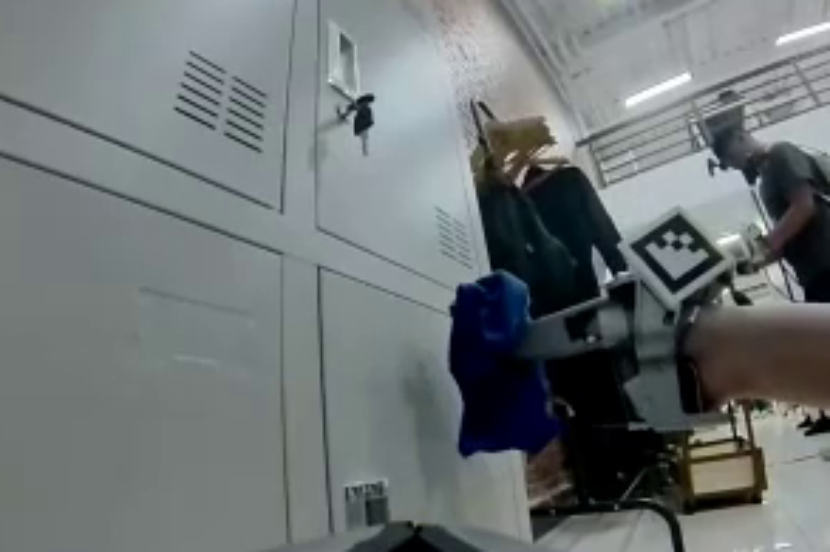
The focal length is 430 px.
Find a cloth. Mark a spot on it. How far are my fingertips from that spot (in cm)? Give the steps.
Where the fingertips would meet: pixel (441, 519), depth: about 11.0 cm
Cloth: pixel (502, 392), depth: about 33.6 cm
Ahead = object depth - fingertip depth = 33.6 - 11.0 = 22.6 cm
Right of the fingertips: about 6.5 cm
Down from the fingertips: about 0.2 cm
Distance = sqrt(ahead^2 + right^2 + down^2) = sqrt(22.6^2 + 6.5^2 + 0.2^2) = 23.5 cm
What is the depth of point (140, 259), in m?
0.19
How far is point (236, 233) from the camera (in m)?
0.24
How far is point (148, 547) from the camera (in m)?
0.16
